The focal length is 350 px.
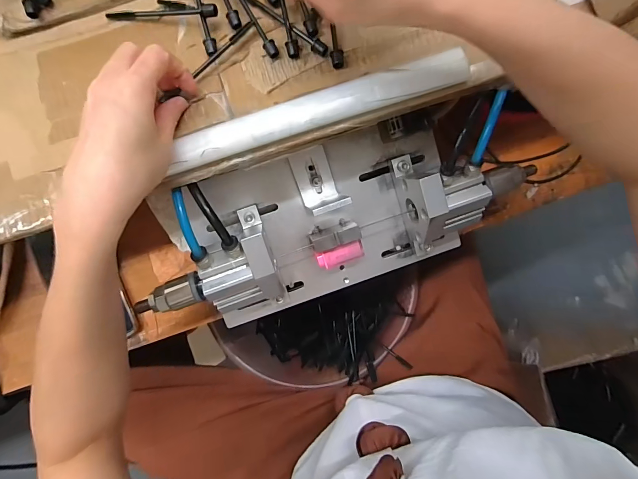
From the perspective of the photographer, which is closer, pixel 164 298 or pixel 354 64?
pixel 354 64

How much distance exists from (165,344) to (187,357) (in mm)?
50

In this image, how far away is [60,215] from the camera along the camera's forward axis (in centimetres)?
20.4

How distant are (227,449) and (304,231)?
32.9 cm

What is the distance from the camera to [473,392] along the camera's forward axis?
46.7cm

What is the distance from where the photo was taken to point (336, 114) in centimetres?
26.3

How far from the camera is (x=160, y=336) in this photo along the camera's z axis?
1.295 feet

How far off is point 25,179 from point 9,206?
2.5 cm

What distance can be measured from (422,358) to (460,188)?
0.303m

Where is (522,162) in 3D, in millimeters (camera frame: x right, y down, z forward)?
(249, -96, 425)

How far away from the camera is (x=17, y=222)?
0.272 meters

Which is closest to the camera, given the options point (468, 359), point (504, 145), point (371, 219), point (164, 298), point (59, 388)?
point (59, 388)

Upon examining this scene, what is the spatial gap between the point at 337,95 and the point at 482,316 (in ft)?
1.390

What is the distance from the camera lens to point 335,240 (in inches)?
13.62

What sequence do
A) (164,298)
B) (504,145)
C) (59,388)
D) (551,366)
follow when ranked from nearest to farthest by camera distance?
1. (59,388)
2. (164,298)
3. (504,145)
4. (551,366)

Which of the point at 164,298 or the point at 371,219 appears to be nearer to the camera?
the point at 164,298

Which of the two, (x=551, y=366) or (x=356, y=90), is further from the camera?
(x=551, y=366)

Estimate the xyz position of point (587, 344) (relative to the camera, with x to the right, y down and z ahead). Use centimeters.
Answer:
(49.9, 19.3, 67.5)

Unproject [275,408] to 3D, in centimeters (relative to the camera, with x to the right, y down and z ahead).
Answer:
(-6.5, 24.8, 52.8)

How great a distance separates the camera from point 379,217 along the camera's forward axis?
0.383m

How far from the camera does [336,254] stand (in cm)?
35.8

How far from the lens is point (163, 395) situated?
0.462 meters

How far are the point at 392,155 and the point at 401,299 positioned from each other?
0.301 metres
